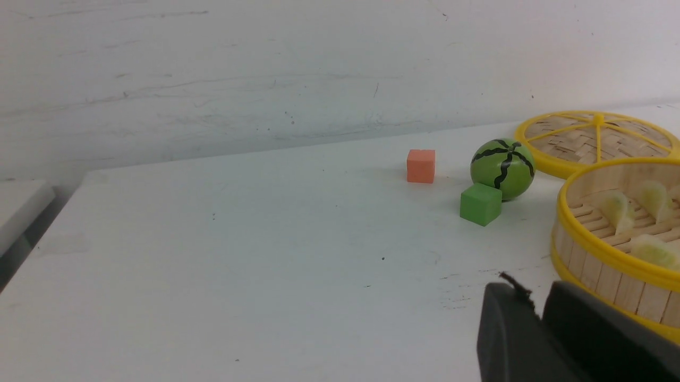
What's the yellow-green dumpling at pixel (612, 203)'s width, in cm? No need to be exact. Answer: 3
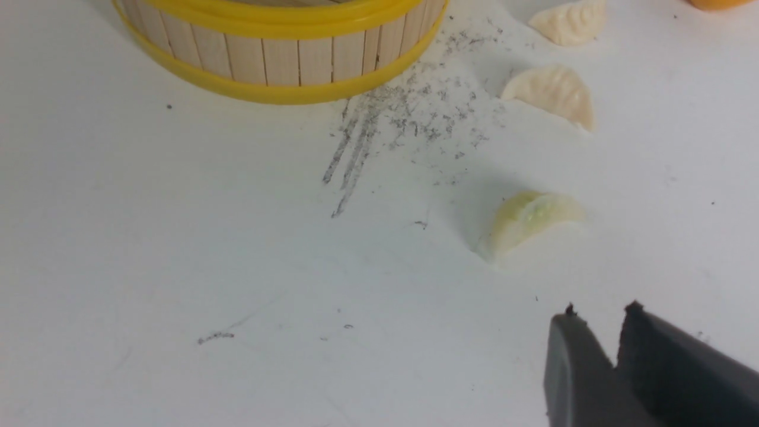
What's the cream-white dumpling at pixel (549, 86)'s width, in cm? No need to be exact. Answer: 3
